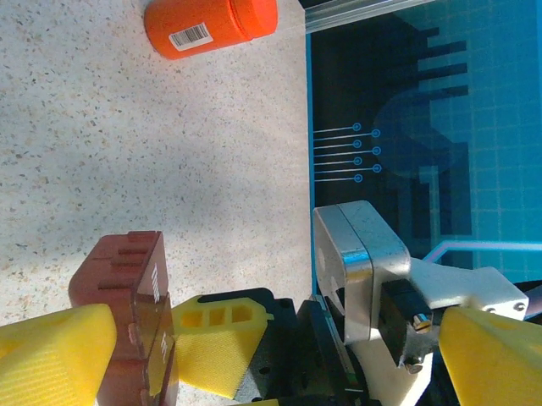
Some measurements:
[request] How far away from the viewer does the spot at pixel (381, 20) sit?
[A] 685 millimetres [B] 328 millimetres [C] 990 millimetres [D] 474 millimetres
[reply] [A]
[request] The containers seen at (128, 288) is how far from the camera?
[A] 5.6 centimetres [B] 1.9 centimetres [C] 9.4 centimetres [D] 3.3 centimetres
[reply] [C]
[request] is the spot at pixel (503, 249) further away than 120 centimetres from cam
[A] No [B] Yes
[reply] [A]
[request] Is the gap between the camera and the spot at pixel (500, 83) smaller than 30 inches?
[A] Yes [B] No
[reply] [A]
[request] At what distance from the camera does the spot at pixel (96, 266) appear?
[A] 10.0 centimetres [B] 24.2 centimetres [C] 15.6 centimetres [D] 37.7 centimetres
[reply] [A]
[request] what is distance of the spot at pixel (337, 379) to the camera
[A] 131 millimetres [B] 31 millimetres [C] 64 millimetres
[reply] [A]
